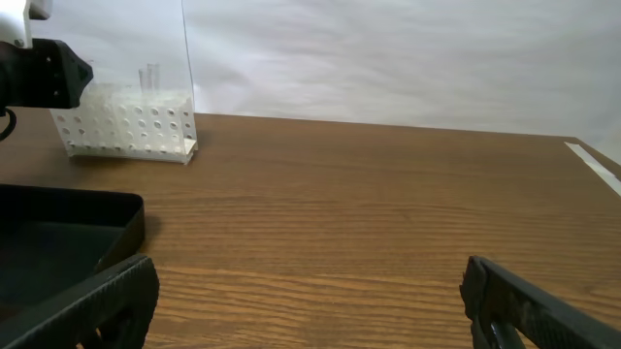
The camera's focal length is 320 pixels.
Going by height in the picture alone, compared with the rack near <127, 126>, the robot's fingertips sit lower.
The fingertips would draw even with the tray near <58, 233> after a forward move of 18.6 cm.
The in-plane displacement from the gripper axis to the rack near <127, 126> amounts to 26.3 cm left and 7.4 cm down.
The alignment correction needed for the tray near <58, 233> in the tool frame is 26.7 cm left and 13.5 cm down.
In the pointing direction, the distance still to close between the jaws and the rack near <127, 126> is 34.9 cm.
